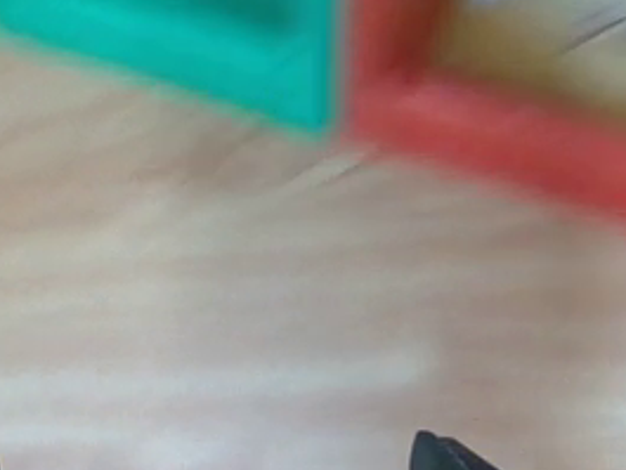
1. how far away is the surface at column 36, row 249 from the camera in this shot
13.8 inches
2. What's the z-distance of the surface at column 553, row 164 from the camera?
10.5 inches
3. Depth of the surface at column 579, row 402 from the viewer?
11.8 inches
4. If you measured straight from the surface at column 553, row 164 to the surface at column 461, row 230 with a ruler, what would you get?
2.0 inches
